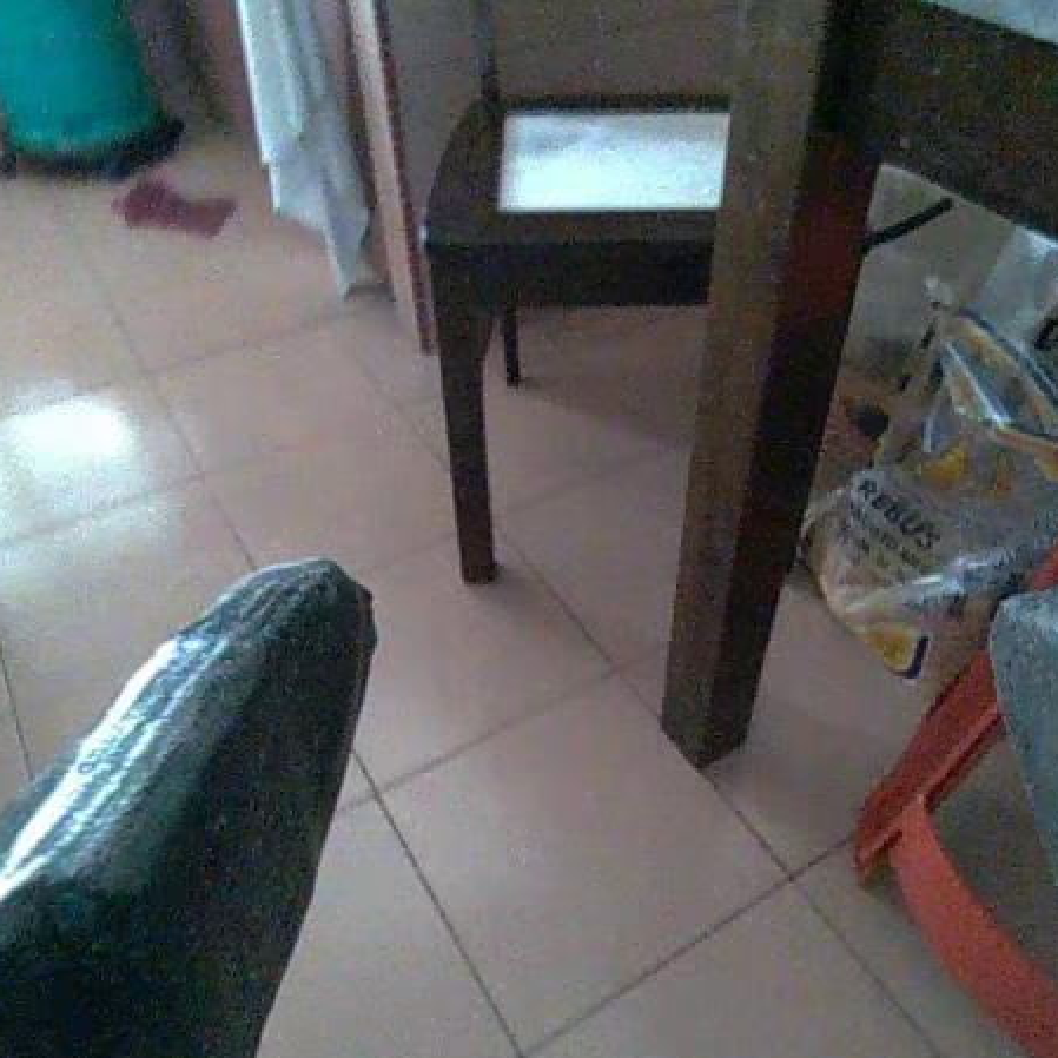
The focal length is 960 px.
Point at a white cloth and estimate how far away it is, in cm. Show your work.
Location: (295, 107)
Edge pixels: (261, 154), (348, 133)
Size in pixels = √((348 - 261)² + (154 - 133)²) = 89 px
Real size ≈ 12.2 cm
Distance from the camera = focal length × real size / size in pixels = 960 × 12.2 / 89 = 131.6 cm
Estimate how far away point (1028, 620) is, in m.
0.095
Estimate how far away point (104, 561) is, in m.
1.098
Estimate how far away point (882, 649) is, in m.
0.992
